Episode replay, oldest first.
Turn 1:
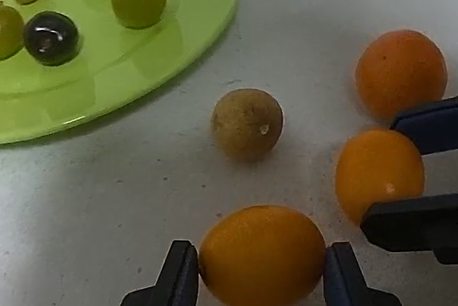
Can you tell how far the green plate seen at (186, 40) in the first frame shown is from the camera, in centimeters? 20.4 centimetres.
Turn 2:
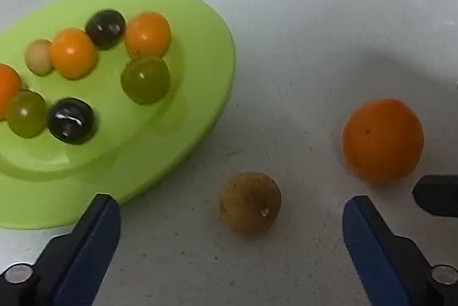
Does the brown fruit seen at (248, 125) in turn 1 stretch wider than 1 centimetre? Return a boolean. True
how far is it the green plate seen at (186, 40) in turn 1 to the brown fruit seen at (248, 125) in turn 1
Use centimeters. 6.5 centimetres.
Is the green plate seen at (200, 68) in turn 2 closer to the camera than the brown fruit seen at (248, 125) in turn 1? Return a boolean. False
